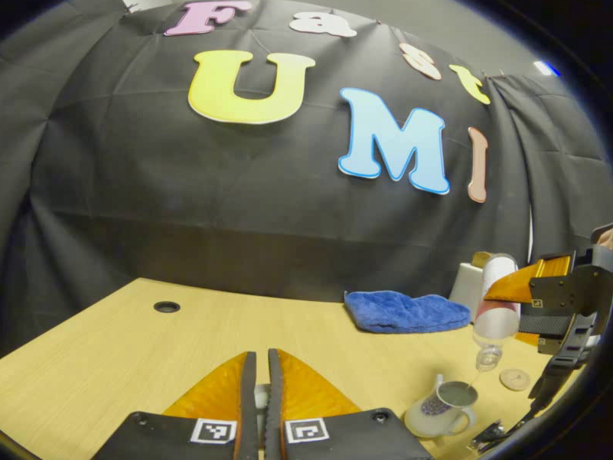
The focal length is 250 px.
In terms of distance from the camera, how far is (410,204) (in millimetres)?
653

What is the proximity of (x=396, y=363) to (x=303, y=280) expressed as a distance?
1.108 ft

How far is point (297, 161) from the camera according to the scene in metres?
0.58

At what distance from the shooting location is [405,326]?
48.0 cm

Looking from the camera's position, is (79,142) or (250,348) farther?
(79,142)

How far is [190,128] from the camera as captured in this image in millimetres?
497

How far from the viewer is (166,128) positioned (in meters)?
0.48

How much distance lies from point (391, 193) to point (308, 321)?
429 mm

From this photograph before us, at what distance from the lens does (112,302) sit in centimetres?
35.9

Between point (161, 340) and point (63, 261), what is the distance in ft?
1.49

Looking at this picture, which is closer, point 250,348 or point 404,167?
point 250,348

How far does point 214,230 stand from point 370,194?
16.07 inches

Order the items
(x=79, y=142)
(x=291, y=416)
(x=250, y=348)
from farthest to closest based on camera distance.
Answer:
(x=79, y=142) > (x=250, y=348) > (x=291, y=416)

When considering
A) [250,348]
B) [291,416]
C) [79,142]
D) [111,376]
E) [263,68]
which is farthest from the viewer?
[263,68]

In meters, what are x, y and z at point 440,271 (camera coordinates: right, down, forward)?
(0.438, 0.136, 0.694)

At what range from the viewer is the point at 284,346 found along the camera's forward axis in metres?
0.37

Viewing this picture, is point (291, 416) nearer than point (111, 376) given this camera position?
Yes

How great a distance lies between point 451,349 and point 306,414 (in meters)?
0.50

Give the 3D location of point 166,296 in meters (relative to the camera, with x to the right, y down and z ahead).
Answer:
(-0.315, 0.171, 0.469)

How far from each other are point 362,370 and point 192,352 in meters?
0.27

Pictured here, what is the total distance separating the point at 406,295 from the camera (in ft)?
2.12

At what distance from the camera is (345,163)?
60.8 cm

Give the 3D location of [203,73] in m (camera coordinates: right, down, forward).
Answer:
(-0.241, -0.488, 0.488)
